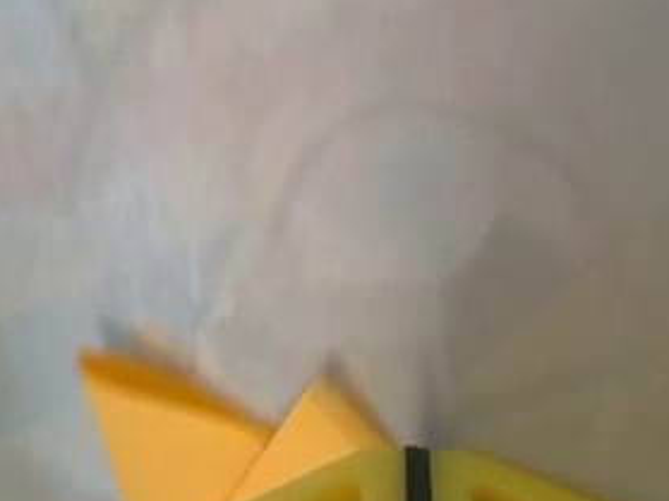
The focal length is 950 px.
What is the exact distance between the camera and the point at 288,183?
3.85 inches

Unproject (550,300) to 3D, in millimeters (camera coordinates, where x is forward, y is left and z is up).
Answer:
(75, -17, -4)

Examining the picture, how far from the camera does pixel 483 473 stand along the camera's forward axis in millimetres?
85

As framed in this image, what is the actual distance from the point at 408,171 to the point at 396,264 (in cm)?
1.1

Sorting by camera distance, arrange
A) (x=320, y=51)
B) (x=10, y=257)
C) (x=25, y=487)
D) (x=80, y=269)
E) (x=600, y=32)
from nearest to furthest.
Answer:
(x=600, y=32) < (x=320, y=51) < (x=80, y=269) < (x=10, y=257) < (x=25, y=487)

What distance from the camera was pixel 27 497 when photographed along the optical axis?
0.229m

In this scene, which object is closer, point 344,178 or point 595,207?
point 595,207

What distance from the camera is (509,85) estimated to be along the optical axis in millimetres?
70

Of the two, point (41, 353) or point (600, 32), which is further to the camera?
point (41, 353)

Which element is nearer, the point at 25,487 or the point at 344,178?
the point at 344,178

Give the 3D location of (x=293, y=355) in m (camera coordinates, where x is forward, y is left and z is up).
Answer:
(0.110, 0.004, -0.012)

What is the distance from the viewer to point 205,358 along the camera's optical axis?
12.9 centimetres

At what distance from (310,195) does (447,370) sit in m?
0.022

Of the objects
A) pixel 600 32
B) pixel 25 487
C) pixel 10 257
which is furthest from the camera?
pixel 25 487

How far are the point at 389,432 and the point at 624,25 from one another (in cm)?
5.5

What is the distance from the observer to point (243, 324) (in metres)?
0.117

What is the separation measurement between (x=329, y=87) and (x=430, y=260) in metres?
0.018

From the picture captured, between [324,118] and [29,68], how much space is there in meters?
0.067

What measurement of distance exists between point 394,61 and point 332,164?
0.015 m

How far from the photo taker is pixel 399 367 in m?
0.095

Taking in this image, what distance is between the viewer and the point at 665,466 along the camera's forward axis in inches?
2.88

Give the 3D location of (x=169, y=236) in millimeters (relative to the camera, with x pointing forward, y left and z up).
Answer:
(123, 21, 2)

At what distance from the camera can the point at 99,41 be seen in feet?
0.389
